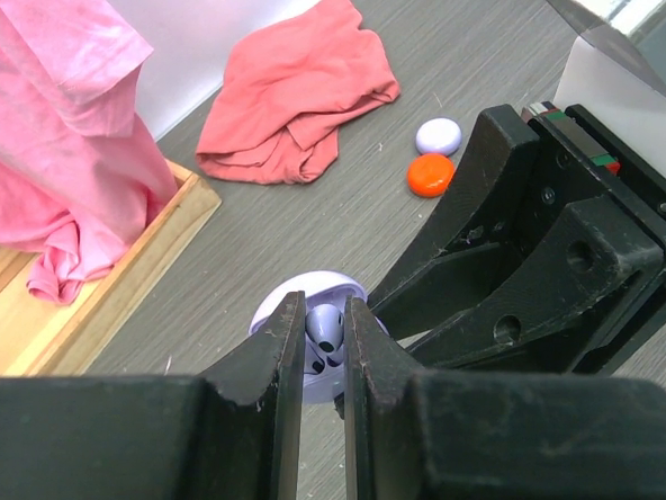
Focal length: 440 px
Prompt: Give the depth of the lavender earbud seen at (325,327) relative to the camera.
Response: Approximately 14.6 cm.

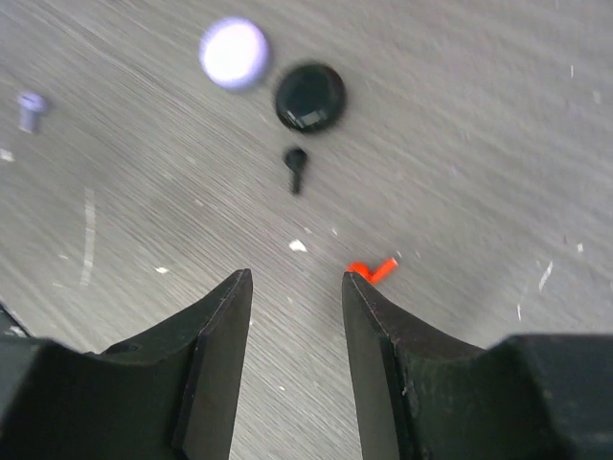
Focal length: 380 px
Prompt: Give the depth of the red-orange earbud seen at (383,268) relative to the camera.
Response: Approximately 23.9 cm.

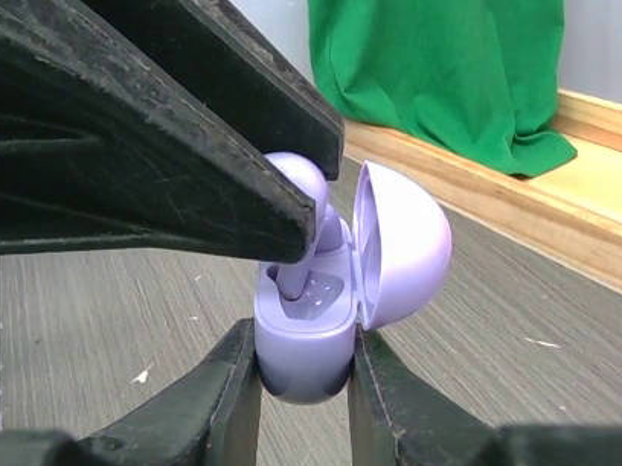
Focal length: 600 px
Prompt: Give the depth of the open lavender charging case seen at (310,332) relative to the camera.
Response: Approximately 11.0 cm.

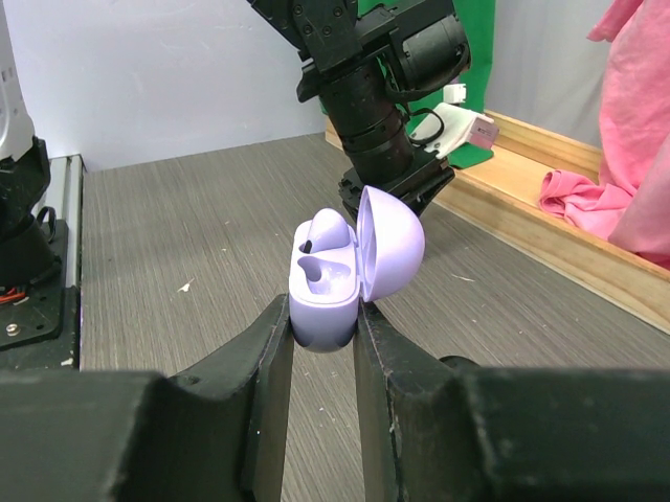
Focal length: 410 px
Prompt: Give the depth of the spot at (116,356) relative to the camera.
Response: Approximately 35.5 cm.

